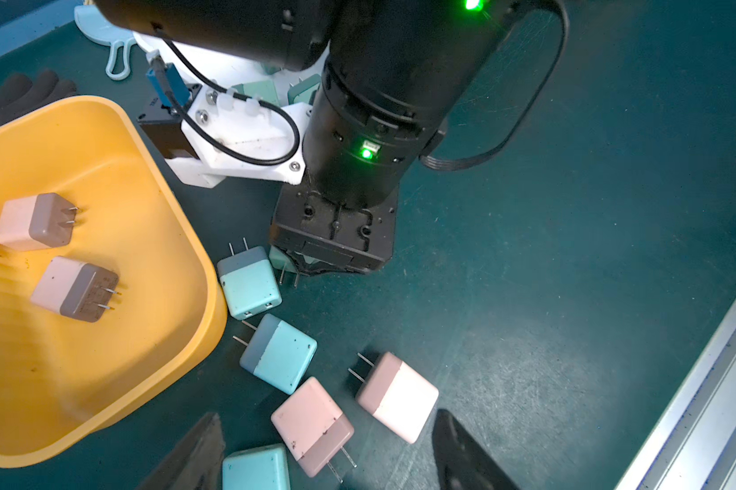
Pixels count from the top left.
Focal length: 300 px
Q1. What is the distance between the camera and the light blue plug near <280, 350>?
A1. Approx. 8.4 inches

Q2. Looking at the light blue plug near <280, 350>, how wide is it?
A2. Approx. 1.7 inches

Q3. Where along the depth axis is the yellow bin, counting from the camera?
A3. Approx. 8.8 inches

